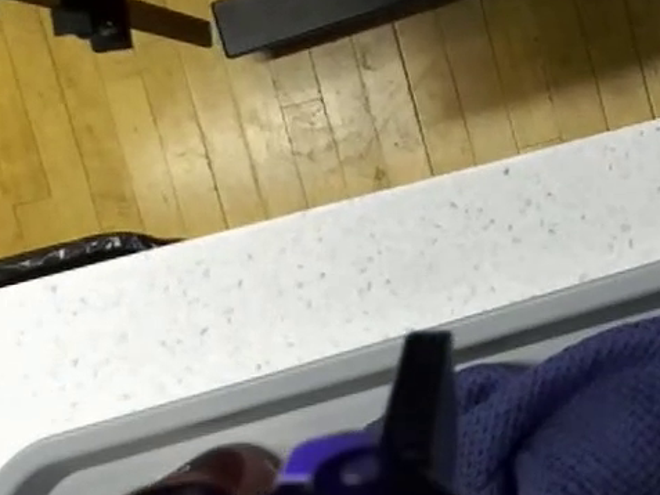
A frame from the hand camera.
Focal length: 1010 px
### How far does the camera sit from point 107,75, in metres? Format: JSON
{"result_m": 1.515}

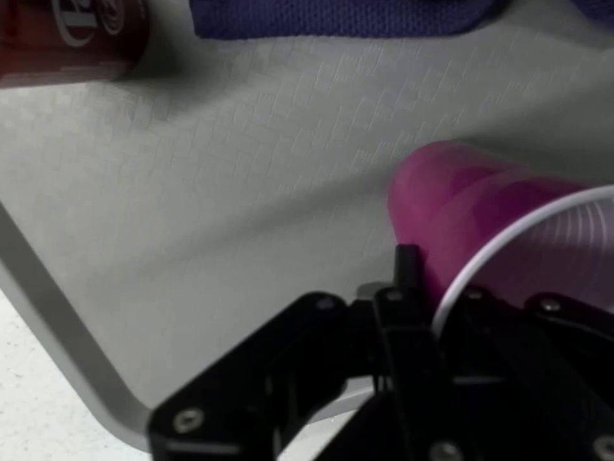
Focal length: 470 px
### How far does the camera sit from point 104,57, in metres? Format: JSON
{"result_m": 0.201}

